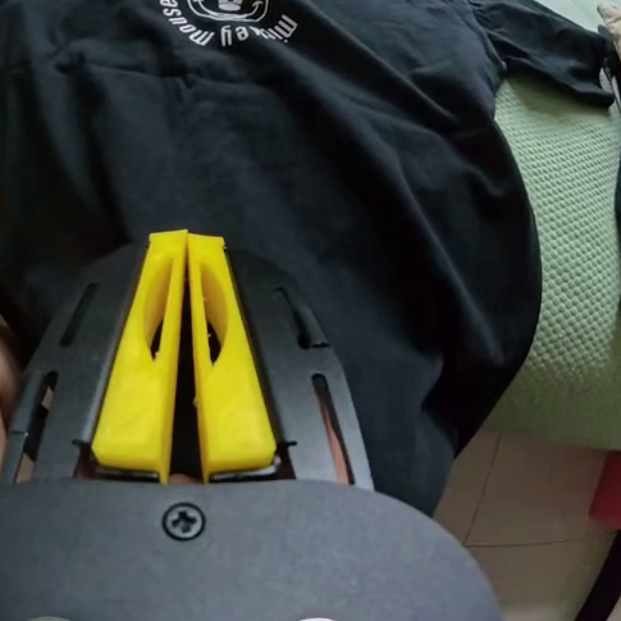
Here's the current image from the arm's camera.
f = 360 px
Looking at this photo, what's the depth of the spot at <295, 74>?
A: 16.3 cm
B: 45.2 cm
C: 32.2 cm
D: 22.9 cm
D
Looking at this photo, what's the depth of the spot at <76, 265>?
A: 19.9 cm
B: 9.5 cm
A
Looking at this photo, what's the depth of the spot at <506, 106>?
A: 15.1 cm
B: 27.3 cm
C: 4.6 cm
D: 8.4 cm
B
Looking at this photo, what's the depth of the spot at <433, 428>?
A: 9.6 cm
B: 15.0 cm
C: 23.3 cm
C
Looking at this photo, what's the depth of the spot at <247, 128>?
A: 52.8 cm
B: 22.4 cm
C: 34.4 cm
D: 14.6 cm
B
Looking at this photo, what's the depth of the spot at <64, 83>?
A: 39.0 cm
B: 9.5 cm
C: 19.2 cm
D: 79.0 cm
C
